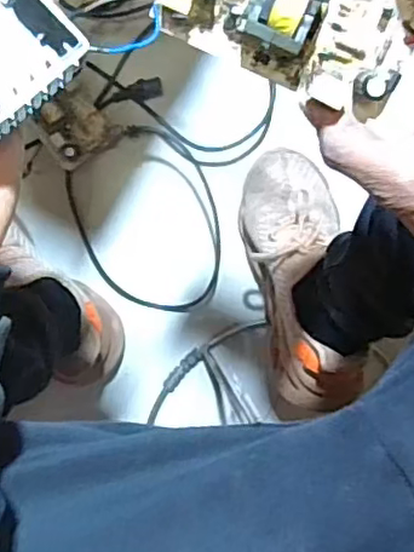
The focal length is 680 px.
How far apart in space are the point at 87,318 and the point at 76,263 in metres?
0.095

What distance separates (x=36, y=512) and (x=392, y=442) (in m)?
0.184

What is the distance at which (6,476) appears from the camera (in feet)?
1.103

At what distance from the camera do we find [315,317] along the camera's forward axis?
67.0cm

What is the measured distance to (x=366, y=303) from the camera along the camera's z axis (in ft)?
2.004

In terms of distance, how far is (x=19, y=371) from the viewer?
550 millimetres

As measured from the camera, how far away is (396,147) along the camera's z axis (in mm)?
300

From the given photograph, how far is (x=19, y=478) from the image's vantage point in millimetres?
338

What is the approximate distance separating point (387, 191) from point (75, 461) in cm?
20.2

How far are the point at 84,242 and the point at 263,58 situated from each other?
19.07 inches

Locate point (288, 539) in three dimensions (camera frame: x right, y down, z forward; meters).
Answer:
(0.041, 0.132, 0.360)

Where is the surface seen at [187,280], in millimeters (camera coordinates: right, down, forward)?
(-24, 3, 793)

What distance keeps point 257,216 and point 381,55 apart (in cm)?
42.9

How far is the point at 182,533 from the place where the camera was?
1.160 ft

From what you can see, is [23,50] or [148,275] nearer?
[23,50]

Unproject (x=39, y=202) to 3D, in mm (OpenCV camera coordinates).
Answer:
(-189, -84, 754)

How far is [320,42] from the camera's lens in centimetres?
31.9

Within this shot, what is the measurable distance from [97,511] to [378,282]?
0.336 metres

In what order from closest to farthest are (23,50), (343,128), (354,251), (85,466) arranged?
1. (23,50)
2. (343,128)
3. (85,466)
4. (354,251)

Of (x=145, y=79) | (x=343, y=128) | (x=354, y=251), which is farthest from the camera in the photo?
(x=145, y=79)

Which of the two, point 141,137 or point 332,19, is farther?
point 141,137

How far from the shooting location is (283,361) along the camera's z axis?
732 mm

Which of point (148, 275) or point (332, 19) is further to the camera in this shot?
point (148, 275)
